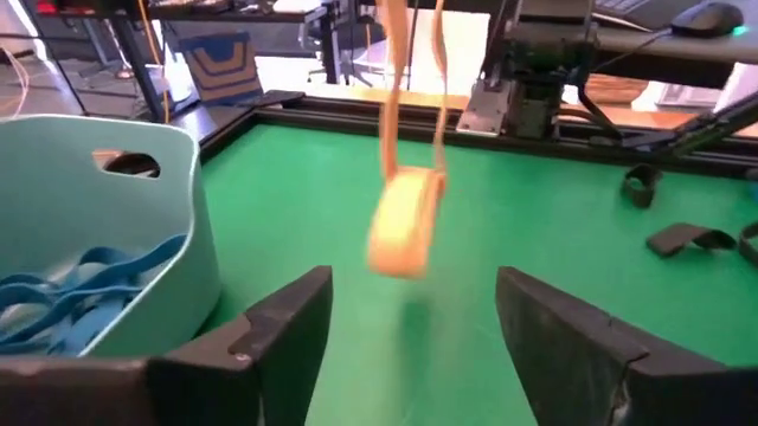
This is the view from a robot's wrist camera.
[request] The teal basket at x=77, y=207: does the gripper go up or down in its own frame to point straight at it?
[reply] Down.
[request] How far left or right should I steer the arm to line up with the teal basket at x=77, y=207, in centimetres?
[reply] Left: 24.8 cm.
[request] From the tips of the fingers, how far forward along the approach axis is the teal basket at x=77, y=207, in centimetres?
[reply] Approximately 18.3 cm.
